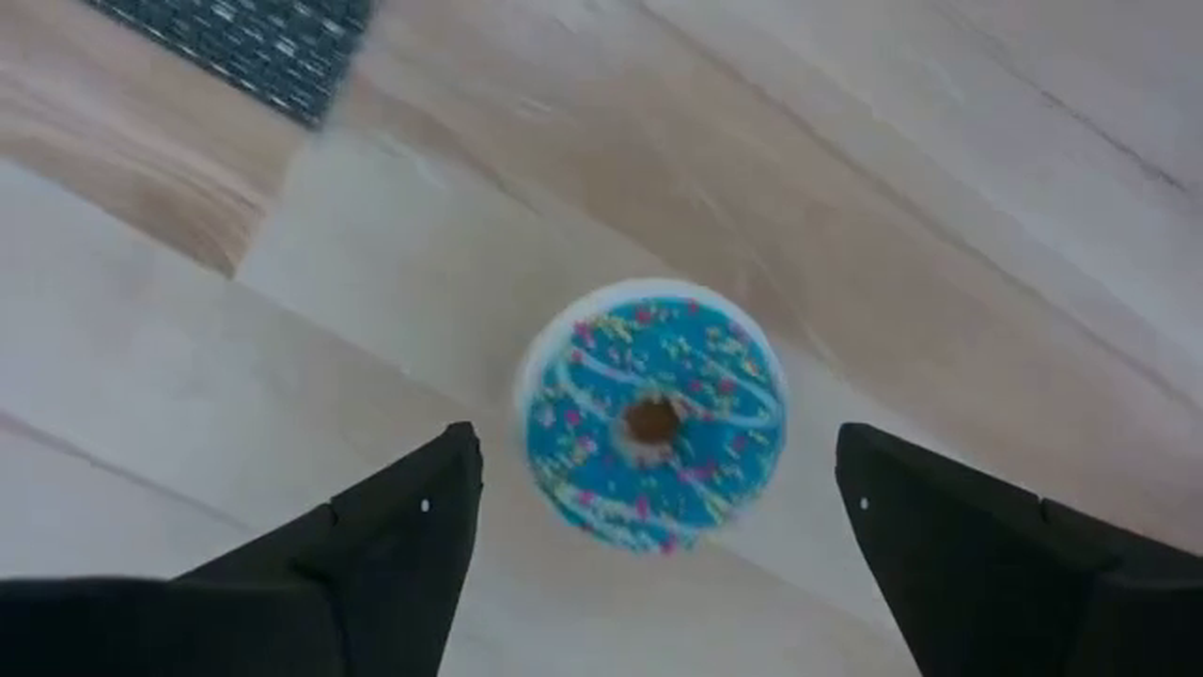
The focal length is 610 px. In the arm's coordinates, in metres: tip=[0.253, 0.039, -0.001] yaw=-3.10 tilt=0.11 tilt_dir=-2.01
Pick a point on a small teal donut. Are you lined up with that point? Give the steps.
Small teal donut: at (641, 346)
Going straight down, the gripper lands at: (661, 446)
Offset right in the picture ≈ -0.005 m
Offset up in the picture ≈ 0.020 m
Picture right, in the arm's axes = (cos(yaw), sin(yaw)) = (cos(-3.10), sin(-3.10)) = (-0.999, -0.042)
Picture up, in the arm's axes = (-sin(yaw), cos(yaw)) = (0.042, -0.999)
Move = offset right · picture right + offset up · picture up = -0.005 · (-0.999, -0.042) + 0.020 · (0.042, -0.999) = (0.006, -0.020) m
Goal = tip + move = (0.253, 0.039) + (0.006, -0.020) = (0.259, 0.019) m
Length of the move = √(0.006² + (-0.020)²) = 0.021 m
Lined up (within 0.02 m)? 0.021 ≥ 0.02, so no
